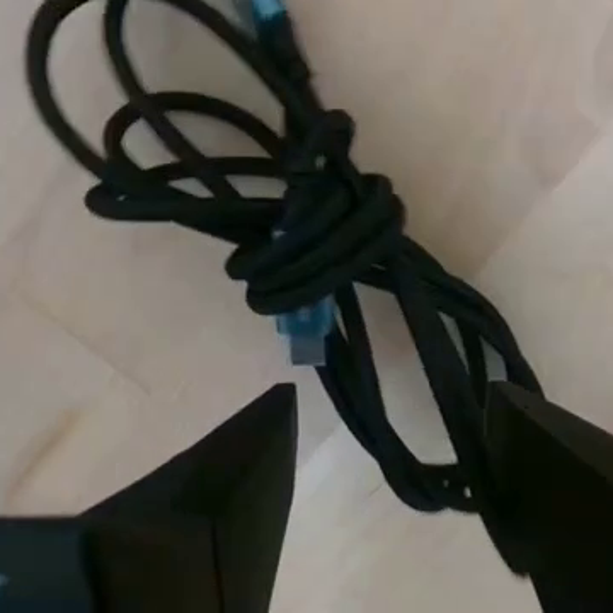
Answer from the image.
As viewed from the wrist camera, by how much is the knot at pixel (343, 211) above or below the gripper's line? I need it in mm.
Up: 37 mm
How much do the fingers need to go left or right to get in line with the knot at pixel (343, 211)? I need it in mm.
Left: 9 mm
